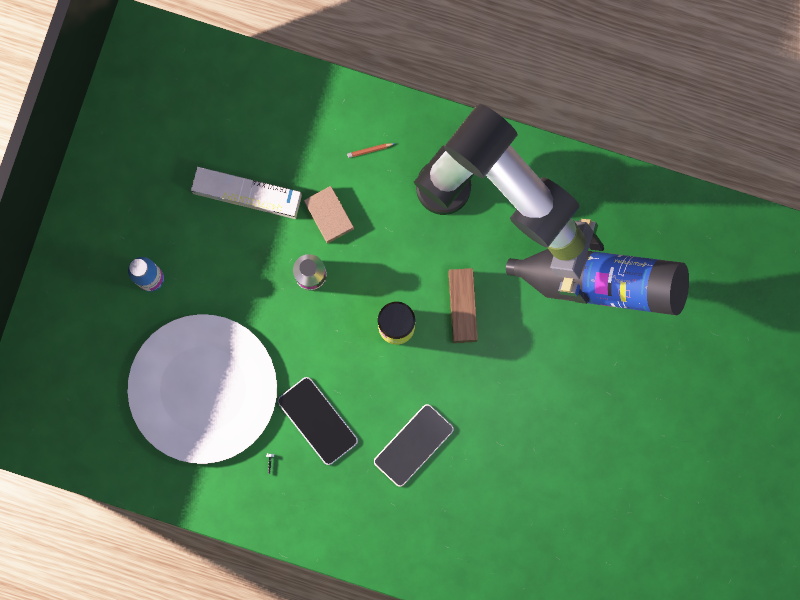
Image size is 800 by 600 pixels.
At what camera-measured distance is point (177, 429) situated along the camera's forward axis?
11.005 feet

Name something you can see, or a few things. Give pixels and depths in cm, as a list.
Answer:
- box [329,214]: 337.5 cm
- bottle [613,280]: 308.3 cm

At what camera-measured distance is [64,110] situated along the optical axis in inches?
130.22

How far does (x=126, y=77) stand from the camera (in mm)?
3430

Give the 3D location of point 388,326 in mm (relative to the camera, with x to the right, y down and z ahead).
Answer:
(-20, 46, 3257)

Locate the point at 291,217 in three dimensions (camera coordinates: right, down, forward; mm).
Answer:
(-197, -150, 3390)

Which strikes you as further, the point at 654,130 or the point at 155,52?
the point at 654,130

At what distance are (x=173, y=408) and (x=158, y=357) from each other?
9.6 centimetres

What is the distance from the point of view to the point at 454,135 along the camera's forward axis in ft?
9.079

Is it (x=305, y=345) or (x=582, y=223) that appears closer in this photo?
(x=582, y=223)

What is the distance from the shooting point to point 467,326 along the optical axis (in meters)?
3.330

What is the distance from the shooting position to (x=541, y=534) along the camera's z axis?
333.9 centimetres

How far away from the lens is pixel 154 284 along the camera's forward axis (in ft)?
10.910

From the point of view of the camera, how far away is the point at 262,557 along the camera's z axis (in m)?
4.003

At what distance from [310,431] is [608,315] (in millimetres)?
578

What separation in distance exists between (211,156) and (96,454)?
1.900ft

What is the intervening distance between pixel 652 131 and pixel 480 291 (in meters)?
0.895
